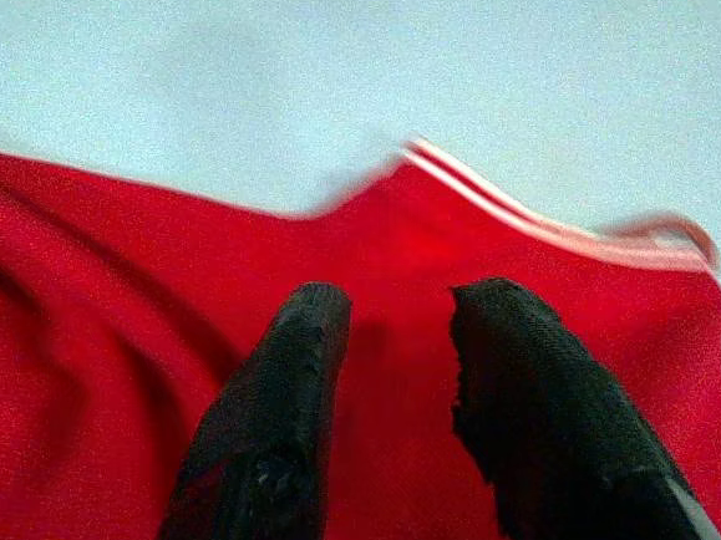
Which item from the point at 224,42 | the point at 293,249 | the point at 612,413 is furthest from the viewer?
the point at 224,42

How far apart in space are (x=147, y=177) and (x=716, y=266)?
0.710ft

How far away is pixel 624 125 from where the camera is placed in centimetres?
25.1

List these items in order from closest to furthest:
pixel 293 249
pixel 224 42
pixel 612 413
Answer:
pixel 612 413
pixel 293 249
pixel 224 42

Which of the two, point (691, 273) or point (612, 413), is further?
point (691, 273)

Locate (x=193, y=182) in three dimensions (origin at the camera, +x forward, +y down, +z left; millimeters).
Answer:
(177, -31, 59)

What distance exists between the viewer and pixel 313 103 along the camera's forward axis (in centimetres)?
22.0

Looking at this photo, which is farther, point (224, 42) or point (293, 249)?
point (224, 42)

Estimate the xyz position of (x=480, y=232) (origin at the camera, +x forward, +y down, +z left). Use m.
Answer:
(0.188, -0.014, -0.045)

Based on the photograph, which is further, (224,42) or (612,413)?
(224,42)

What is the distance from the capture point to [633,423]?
6.2cm

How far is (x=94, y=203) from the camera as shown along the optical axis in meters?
0.163

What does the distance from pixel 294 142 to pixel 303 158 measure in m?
0.011

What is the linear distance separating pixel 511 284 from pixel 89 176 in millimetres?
149

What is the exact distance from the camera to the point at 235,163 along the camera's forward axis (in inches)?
7.39

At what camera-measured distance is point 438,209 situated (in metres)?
0.188

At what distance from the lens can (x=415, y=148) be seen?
209 millimetres

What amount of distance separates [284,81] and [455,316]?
17.0 cm

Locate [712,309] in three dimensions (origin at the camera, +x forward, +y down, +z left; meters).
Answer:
(0.175, 0.014, -0.126)

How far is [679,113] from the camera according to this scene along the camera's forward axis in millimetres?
268

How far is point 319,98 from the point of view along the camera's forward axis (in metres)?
0.223

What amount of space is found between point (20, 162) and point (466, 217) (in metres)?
0.159

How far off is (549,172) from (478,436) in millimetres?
162
